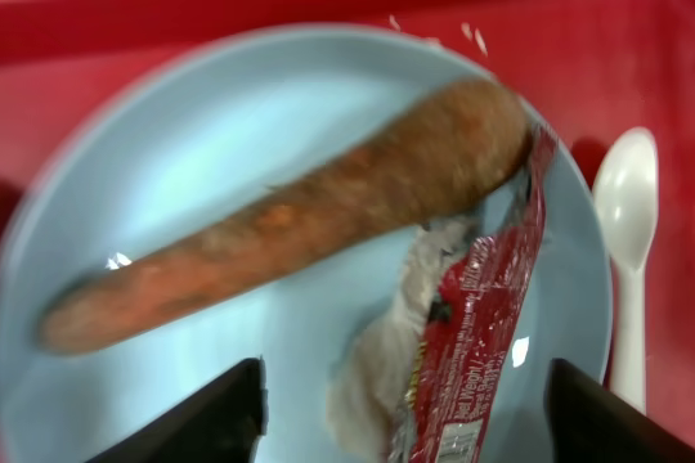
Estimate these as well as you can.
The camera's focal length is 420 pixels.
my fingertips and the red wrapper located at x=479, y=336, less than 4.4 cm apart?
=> Yep.
